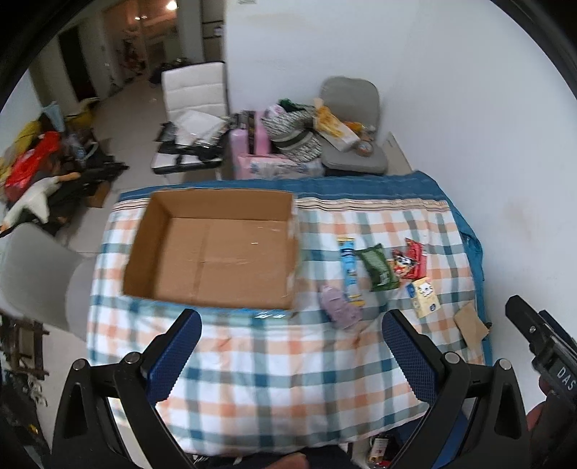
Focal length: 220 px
Calculate the distance from the spot at pixel 377,321 to the open brown cardboard box seen at 213,253. No need to be exact.
0.41m.
How far apart are the spot at pixel 290,271 and the spot at pixel 334,257 in real space, point to point? No need to be exact.
0.13m.
Report the depth value at the spot at pixel 334,257. No need to be exact.
0.52m.
How far apart are the spot at pixel 380,277 and the spot at pixel 118,307 in real space, point to point? No need to be exact.
0.63m.
Camera distance of the spot at pixel 118,307? No need to be exact.
0.40m.
